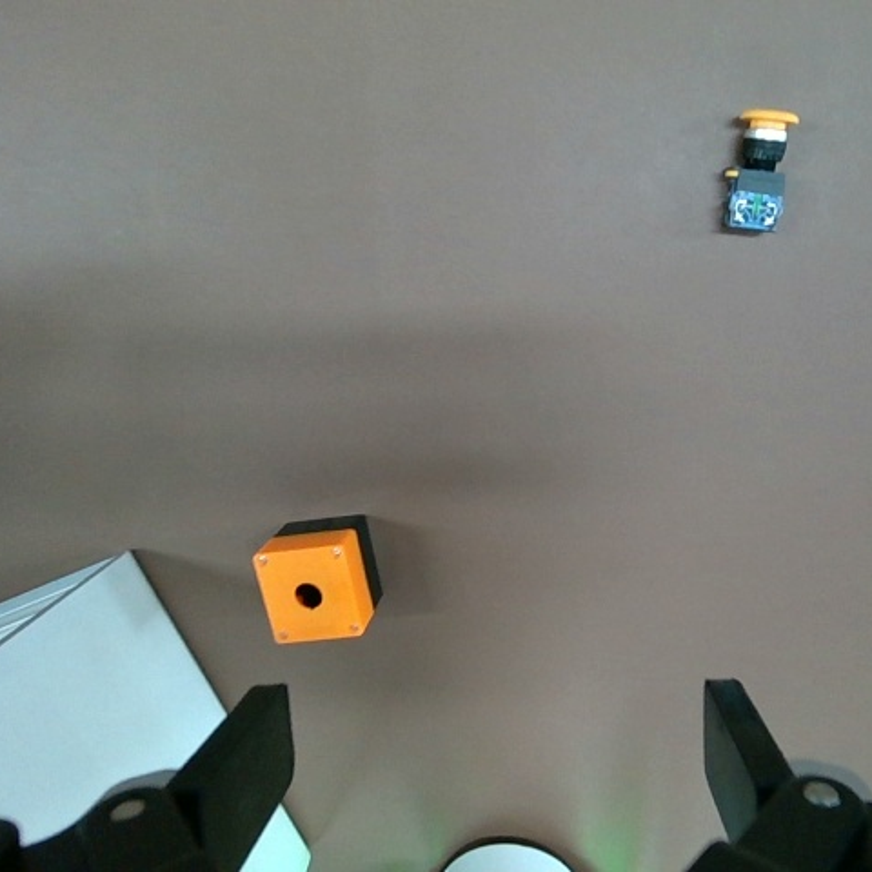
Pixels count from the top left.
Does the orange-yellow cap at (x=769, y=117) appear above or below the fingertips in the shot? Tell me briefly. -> The orange-yellow cap at (x=769, y=117) appears above the fingertips in the shot.
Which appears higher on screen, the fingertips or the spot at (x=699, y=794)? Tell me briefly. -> In the 2D image, the fingertips appear higher than the spot at (x=699, y=794).
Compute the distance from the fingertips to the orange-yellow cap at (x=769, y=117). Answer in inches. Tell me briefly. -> The orange-yellow cap at (x=769, y=117) sits 17.1in from the gripper's fingertips.
